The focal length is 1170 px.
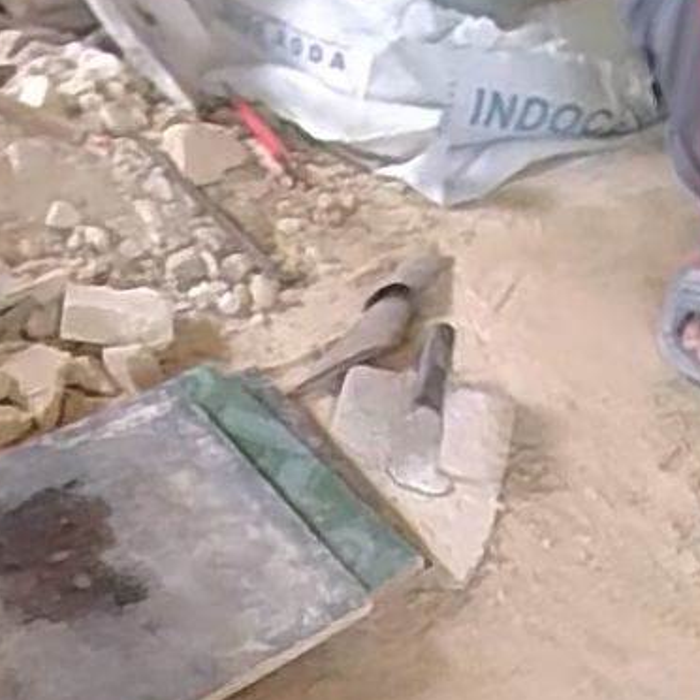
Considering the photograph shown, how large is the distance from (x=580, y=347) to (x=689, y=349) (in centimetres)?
9.5

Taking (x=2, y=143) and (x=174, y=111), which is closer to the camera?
(x=2, y=143)

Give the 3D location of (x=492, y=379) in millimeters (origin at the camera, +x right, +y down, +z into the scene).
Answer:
(125, 26, 1027)

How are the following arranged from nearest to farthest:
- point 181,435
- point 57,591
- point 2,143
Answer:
point 57,591 → point 181,435 → point 2,143

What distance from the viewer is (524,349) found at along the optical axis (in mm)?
1066

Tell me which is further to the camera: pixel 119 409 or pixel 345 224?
pixel 345 224

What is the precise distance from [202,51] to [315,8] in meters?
0.169

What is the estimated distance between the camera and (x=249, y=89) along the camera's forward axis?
1351 millimetres

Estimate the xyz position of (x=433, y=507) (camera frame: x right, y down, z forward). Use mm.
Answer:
(65, 121, 897)

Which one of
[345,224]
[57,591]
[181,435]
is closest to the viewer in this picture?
[57,591]

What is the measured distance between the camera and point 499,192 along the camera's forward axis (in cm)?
129.7

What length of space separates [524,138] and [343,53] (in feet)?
0.758

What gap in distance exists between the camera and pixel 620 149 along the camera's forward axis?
138.5 cm

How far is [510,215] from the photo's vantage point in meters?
1.244

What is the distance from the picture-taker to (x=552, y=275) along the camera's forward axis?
1152 millimetres

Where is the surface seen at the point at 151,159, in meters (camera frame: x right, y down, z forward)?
(-0.197, -0.189, 1.159)

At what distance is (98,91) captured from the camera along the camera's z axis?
1.259m

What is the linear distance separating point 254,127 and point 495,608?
0.698m

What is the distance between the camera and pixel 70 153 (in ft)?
3.619

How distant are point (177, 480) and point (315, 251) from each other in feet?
1.350

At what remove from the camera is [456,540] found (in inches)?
34.18

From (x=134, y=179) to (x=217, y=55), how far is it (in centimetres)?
35.3
